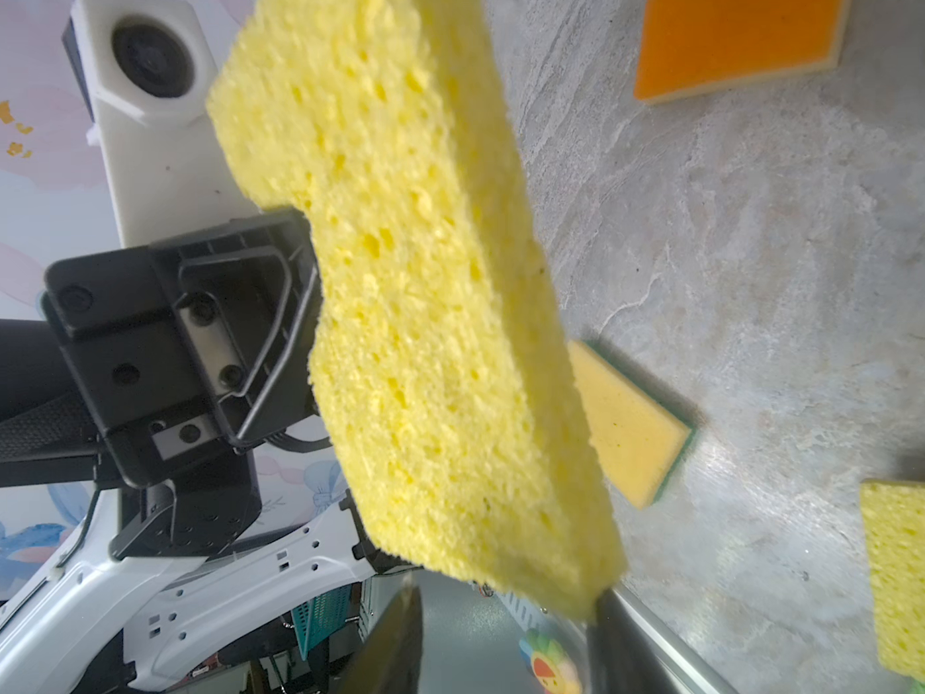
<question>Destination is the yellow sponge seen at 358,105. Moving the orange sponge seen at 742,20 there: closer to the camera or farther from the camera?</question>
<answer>closer</answer>
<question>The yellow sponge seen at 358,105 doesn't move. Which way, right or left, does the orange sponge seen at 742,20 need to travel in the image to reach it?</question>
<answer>left</answer>
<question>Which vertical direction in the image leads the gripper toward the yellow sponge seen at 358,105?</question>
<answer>up</answer>
